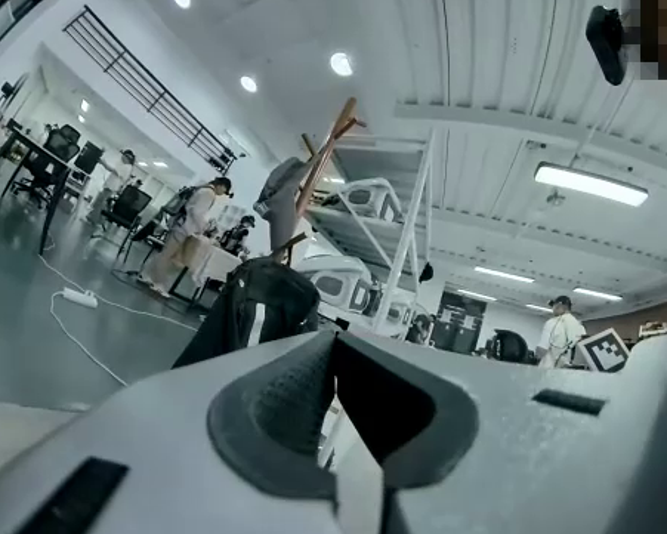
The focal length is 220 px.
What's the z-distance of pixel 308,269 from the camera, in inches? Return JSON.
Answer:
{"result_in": 41.2}
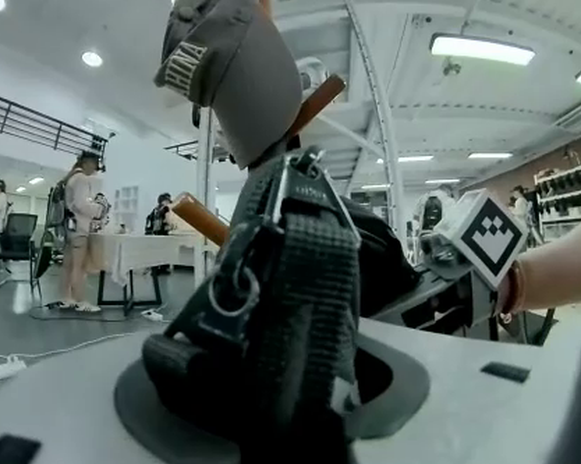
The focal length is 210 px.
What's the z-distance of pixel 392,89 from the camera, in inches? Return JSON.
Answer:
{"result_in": 91.9}
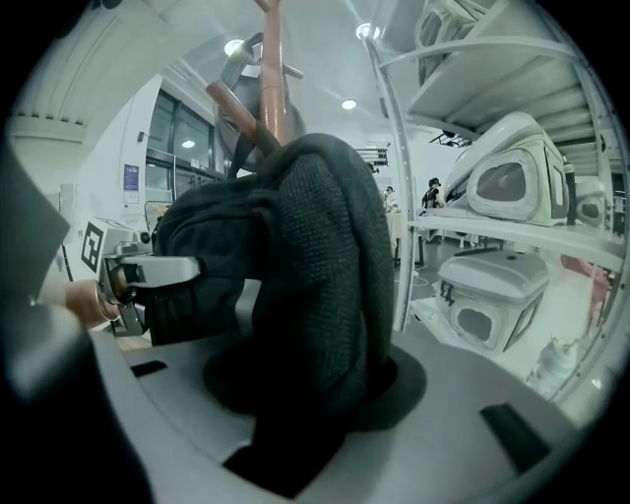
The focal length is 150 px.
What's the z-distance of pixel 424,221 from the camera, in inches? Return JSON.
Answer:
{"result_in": 16.2}
